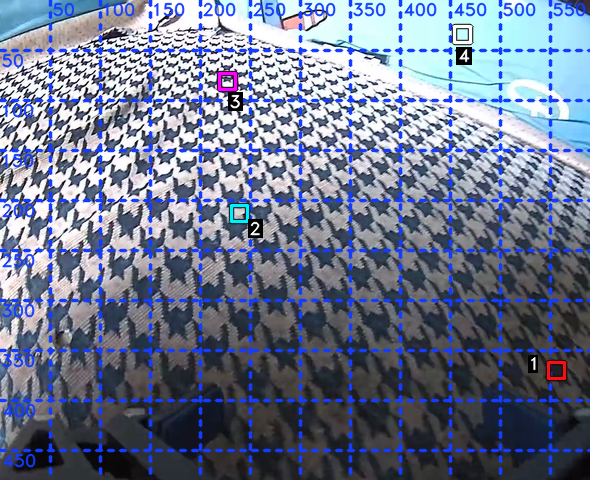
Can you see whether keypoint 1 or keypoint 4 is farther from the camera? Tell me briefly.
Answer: Keypoint 4 is further away.
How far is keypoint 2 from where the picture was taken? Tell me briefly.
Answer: Its depth is about 25.1 cm.
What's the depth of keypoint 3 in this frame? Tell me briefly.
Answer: Around 39.6 cm.
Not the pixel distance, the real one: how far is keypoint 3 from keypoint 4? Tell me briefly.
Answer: 27.7 cm or so.
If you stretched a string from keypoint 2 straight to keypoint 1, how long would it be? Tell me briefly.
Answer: That's roughly 20.5 cm.
